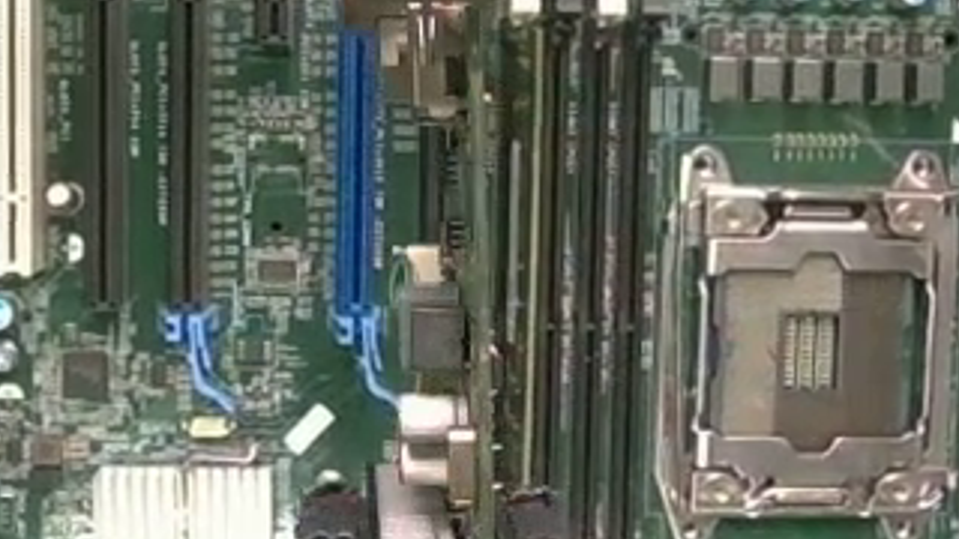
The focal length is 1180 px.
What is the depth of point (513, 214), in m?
0.289
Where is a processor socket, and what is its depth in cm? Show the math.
Position in the image: (804, 324)
Edges: (804, 516), (811, 189)
Size in the image = sqrt((811 - 804)^2 + (516 - 189)^2) = 327 px
Actual size: about 8.2 cm
Depth = focal length * actual size / size in the image = 1180 * 8.2 / 327 = 29.6 cm
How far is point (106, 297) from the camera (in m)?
0.281
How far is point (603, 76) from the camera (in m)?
0.288
